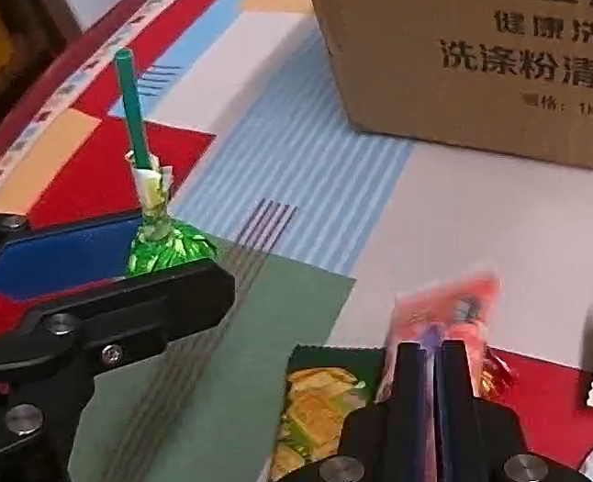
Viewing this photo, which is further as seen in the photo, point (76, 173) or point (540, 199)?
point (76, 173)

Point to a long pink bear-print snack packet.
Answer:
(445, 304)

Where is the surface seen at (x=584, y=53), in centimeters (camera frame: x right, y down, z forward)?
(9.3, -6.2, 16.2)

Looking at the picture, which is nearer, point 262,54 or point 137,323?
point 137,323

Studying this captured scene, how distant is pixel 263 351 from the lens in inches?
8.39

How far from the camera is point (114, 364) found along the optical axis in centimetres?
11.7

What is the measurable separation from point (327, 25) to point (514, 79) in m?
0.076

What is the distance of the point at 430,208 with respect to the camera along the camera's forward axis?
226mm

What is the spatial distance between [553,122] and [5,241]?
0.190 m

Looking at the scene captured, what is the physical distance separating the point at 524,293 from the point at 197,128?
0.646 ft

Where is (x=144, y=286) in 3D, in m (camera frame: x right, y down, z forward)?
(-0.034, 0.010, 0.124)

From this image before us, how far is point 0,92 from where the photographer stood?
3.212ft

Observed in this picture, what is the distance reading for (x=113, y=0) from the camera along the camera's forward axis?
99.9 cm

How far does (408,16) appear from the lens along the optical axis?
18.8 cm

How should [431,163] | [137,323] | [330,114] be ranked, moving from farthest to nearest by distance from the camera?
[330,114], [431,163], [137,323]

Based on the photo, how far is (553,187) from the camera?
0.211m

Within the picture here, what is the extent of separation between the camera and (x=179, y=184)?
28.4 centimetres

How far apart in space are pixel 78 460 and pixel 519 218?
205 millimetres
